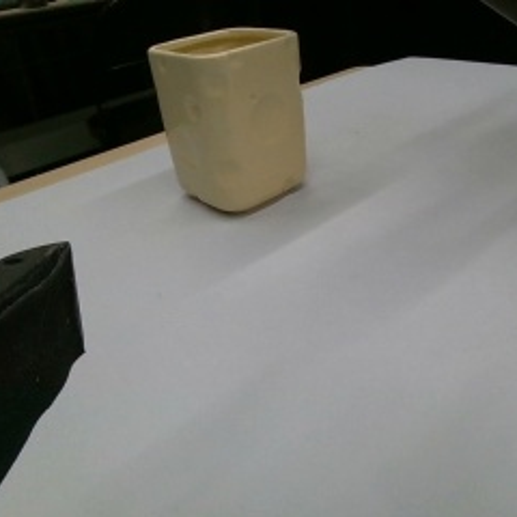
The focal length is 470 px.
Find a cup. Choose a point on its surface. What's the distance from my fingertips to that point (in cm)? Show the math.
Where the fingertips would meet: pixel (315, 267), depth ≈ 11.2 cm
Cup: pixel (233, 115), depth ≈ 29.4 cm
Forward = object depth − fingertip depth = 29.4 − 11.2 = 18.2 cm
Right of the fingertips ≈ -3.5 cm
Down from the fingertips ≈ -9.2 cm
Straight-line distance = √(forward² + right² + down²) = √(18.2² + (-3.5)² + (-9.2)²) = 20.7 cm
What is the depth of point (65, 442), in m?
0.192
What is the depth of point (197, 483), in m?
0.172
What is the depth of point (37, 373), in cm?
7.6
